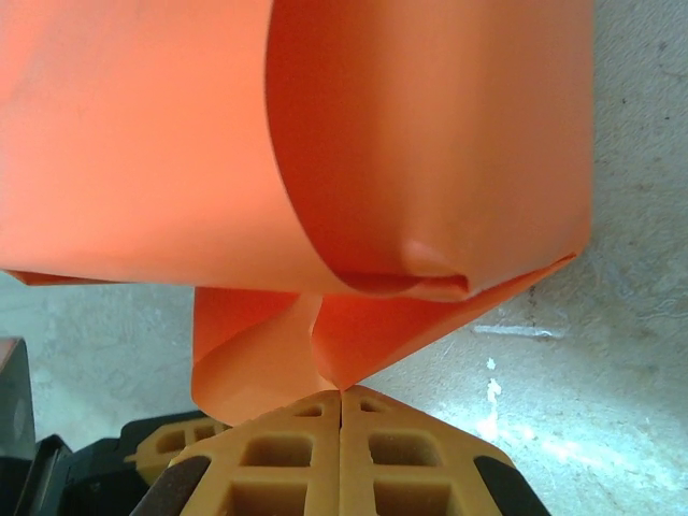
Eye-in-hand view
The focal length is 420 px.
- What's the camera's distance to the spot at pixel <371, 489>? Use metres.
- Its depth is about 0.057 m.
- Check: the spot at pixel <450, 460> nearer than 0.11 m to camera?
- Yep.
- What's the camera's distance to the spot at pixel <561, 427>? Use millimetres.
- About 115 mm from the camera.
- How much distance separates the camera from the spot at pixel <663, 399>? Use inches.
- It's 4.0 in away.
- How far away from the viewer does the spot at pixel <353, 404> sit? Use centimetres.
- Roughly 8.2 cm.
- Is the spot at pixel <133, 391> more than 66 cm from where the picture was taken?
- Nope.
